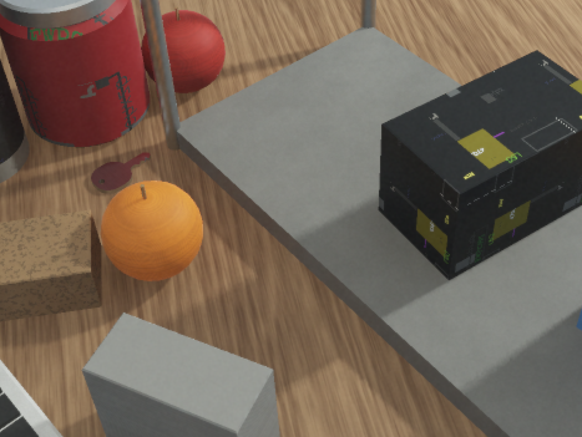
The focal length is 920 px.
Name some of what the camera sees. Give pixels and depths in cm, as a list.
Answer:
- box (30, 268): 52.2 cm
- jar (71, 42): 56.9 cm
- key (116, 174): 61.5 cm

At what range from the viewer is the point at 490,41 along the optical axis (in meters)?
0.702

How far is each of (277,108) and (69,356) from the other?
0.223 metres

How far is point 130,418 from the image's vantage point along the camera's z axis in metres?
0.447

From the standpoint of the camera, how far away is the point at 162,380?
42.5cm

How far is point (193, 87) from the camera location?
0.654 m

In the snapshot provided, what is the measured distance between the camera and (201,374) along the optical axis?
0.427 meters

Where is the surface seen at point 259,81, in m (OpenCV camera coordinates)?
(-0.022, -0.098, 0.654)

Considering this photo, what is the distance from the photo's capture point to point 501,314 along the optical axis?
0.507 metres

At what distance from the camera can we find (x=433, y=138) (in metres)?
0.500

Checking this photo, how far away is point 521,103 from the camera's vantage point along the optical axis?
516 millimetres

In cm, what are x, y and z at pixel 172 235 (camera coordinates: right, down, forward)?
(-6.7, 1.0, 52.0)

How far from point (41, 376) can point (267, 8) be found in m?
0.369
